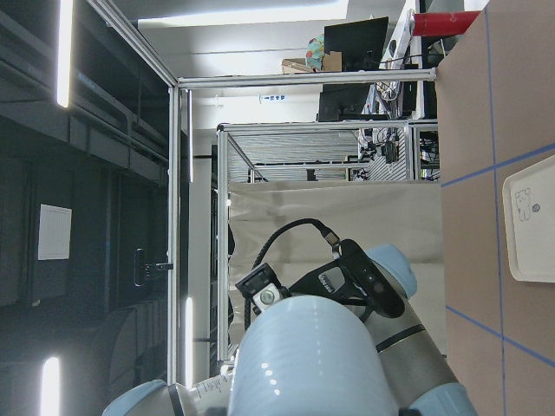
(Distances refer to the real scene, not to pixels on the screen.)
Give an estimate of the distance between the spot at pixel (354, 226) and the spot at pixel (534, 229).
1161 mm

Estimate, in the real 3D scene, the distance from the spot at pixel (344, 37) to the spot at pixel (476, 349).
1641 mm

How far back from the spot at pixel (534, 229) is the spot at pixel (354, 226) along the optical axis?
1151 mm

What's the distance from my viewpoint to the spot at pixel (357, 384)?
122 mm

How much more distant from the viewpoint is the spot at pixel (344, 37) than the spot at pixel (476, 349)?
1019 mm

